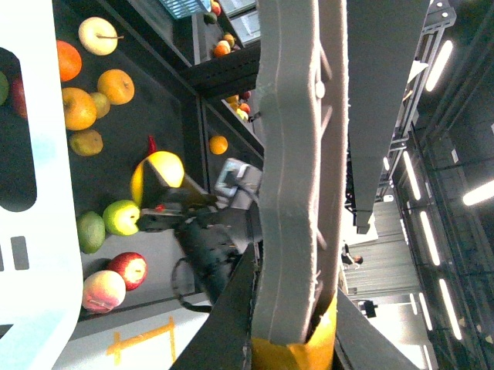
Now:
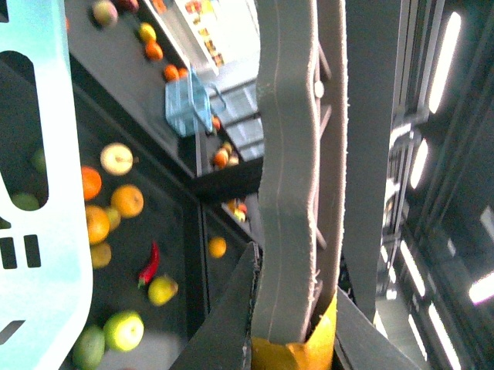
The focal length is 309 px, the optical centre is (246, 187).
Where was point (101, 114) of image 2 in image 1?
out of view
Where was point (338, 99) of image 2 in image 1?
on the gripper
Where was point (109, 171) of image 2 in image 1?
[91, 50]
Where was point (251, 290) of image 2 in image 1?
on the gripper
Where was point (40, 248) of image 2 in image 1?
out of view
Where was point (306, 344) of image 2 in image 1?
on the gripper
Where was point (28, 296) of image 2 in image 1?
out of view
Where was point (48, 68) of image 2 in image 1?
out of view
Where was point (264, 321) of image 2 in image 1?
on the gripper
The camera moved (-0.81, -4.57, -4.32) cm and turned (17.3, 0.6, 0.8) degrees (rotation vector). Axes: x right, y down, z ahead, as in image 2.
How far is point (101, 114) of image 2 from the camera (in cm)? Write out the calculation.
Same point in image 1: out of view, so can't triangulate
Depth ≈ 78.6 cm
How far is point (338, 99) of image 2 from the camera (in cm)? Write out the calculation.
Same point in image 1: it moves with the camera, so can't triangulate
Depth ≈ 6.4 cm
